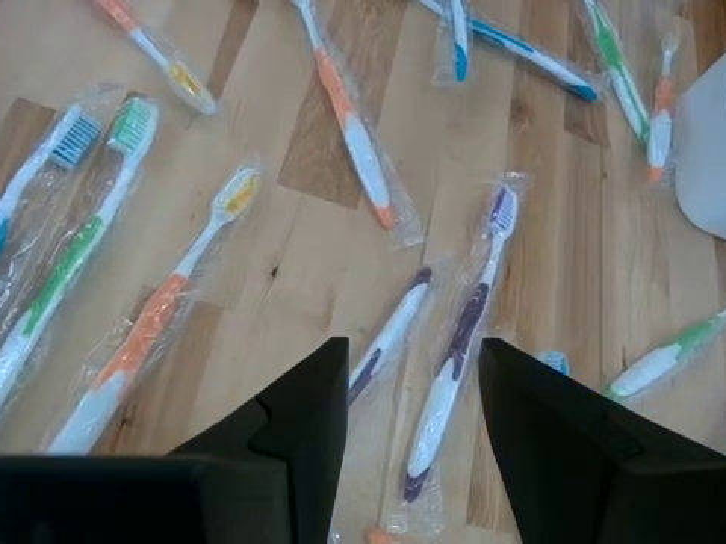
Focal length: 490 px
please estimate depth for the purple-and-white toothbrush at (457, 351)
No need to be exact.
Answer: It's roughly 26 cm from the lens.
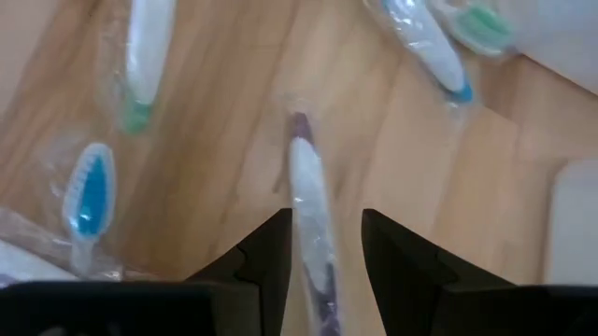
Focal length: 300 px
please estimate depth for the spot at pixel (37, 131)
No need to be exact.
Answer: It's roughly 10 cm from the lens.
